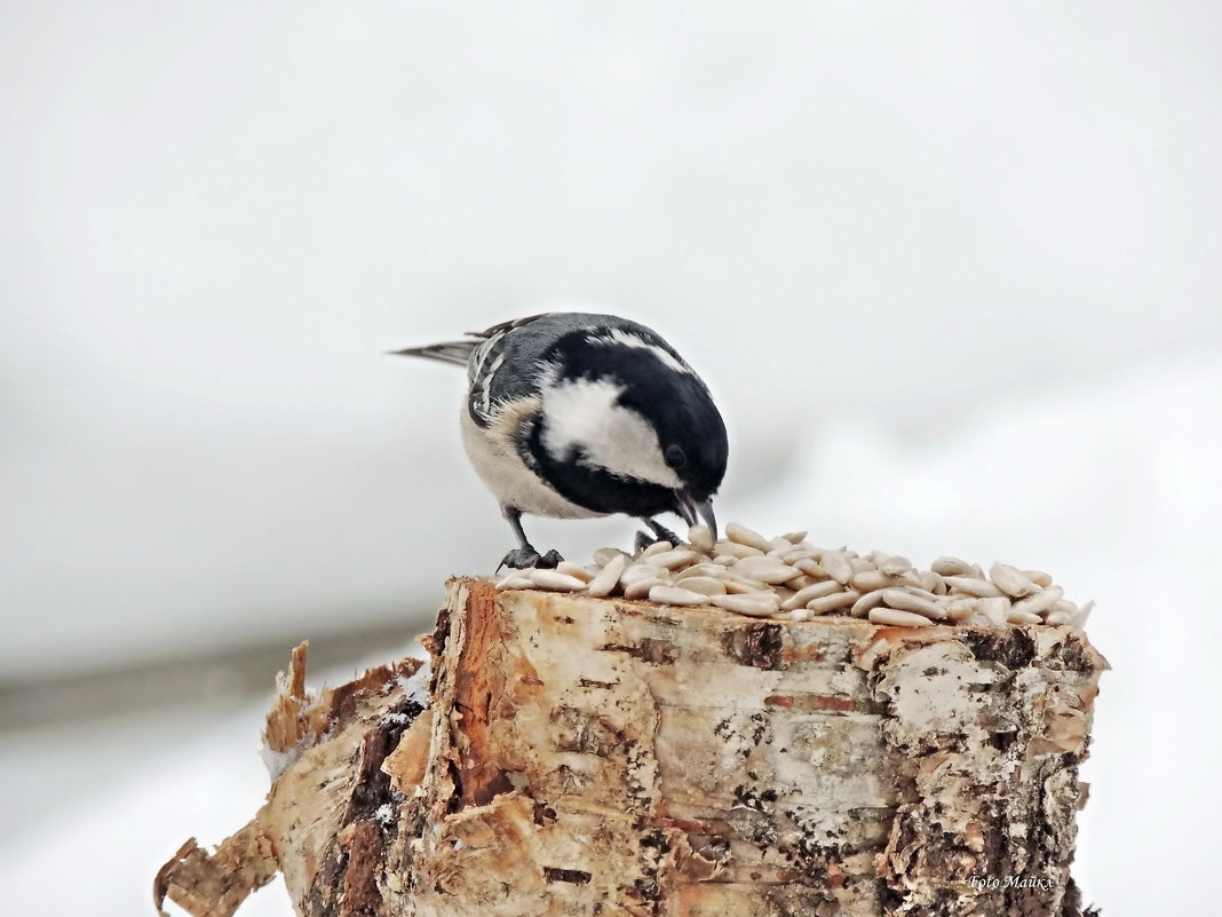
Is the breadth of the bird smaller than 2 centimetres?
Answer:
No
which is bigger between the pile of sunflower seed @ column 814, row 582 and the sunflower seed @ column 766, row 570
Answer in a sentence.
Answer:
Comparing the real dimensions of the pile of sunflower seed @ column 814, row 582 and the sunflower seed @ column 766, row 570, the bigger is the pile of sunflower seed.
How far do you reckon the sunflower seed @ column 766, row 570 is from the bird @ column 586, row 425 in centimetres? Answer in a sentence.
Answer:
The straight-line distance between the sunflower seed @ column 766, row 570 and the bird @ column 586, row 425 is 7.2 centimetres.
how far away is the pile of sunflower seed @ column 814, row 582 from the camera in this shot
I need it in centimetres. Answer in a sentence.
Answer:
The pile of sunflower seed @ column 814, row 582 appears at a camera distance of 26.6 centimetres.
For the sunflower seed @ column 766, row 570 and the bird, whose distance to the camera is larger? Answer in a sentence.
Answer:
Depth comparison of the sunflower seed @ column 766, row 570 and the bird: the farther is the bird.
